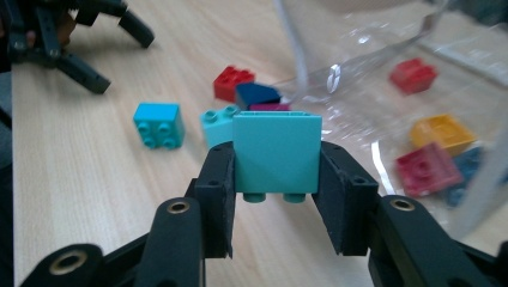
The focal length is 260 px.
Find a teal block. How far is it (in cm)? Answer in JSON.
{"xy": [276, 153], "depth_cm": 9.7}
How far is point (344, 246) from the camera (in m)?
0.078
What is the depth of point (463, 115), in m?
0.254
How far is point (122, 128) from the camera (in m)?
0.230
